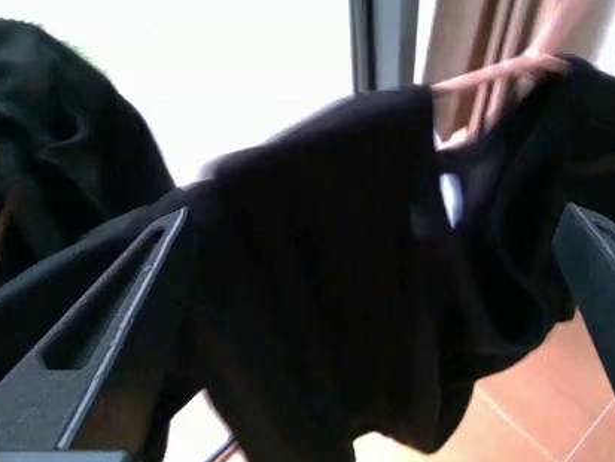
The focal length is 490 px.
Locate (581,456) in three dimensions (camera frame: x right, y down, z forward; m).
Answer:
(0.656, 0.541, 1.094)

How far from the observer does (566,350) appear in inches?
48.40

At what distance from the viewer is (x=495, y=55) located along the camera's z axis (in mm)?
1146

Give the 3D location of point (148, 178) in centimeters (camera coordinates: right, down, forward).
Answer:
(-15.6, -5.2, 49.5)

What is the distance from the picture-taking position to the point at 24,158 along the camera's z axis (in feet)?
1.182

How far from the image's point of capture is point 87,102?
0.442 m

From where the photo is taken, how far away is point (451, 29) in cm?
112.9

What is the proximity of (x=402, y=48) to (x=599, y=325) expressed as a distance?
98.7 centimetres

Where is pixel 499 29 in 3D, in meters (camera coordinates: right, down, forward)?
(0.448, -0.471, 1.105)

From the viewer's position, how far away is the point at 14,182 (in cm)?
36.8

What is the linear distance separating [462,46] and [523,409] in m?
0.908

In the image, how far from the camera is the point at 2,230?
0.370m

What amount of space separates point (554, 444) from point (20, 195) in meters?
1.225

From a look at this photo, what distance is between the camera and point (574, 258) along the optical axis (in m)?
0.149

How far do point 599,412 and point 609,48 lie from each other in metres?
0.899

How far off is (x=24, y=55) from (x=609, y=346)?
427mm

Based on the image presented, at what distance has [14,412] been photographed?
0.097 m

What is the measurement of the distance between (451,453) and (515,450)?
6.11 inches
